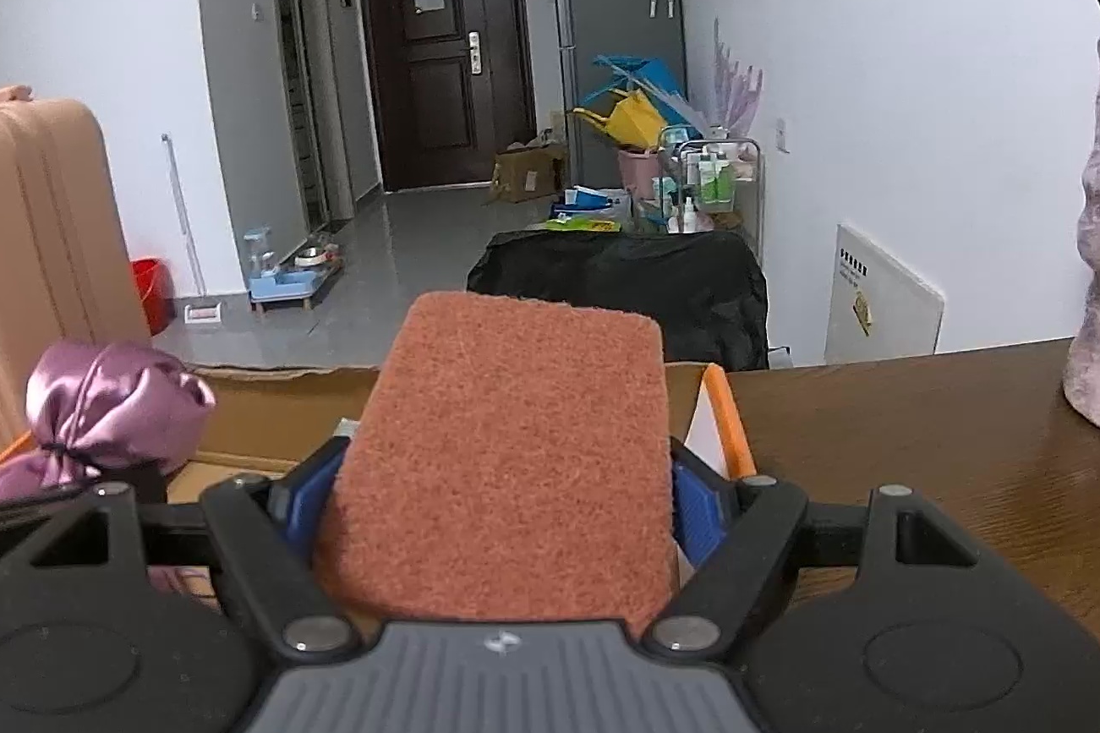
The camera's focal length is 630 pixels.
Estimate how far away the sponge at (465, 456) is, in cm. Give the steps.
Physical size ~ 6.3 cm
Endpoints: (347, 450), (672, 469)
Apparent size = sqrt((672 - 347)**2 + (469 - 450)**2) = 326 px
Distance = focal length * physical size / apparent size = 630 * 6.3 / 326 = 12.2 cm
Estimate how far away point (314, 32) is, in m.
3.484
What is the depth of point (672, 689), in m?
0.047
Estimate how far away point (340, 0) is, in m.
3.787
